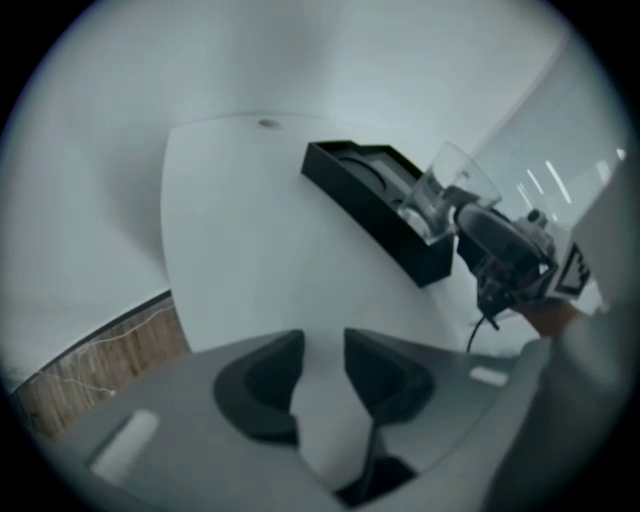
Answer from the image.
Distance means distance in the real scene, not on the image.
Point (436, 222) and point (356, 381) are 156 mm apart.
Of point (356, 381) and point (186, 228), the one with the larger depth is point (186, 228).
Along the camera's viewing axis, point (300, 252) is 136 mm out.
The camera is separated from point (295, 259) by 131 mm.
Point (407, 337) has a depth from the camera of 129 mm.
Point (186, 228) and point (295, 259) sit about 107 mm from each other.
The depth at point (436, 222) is 130 mm.
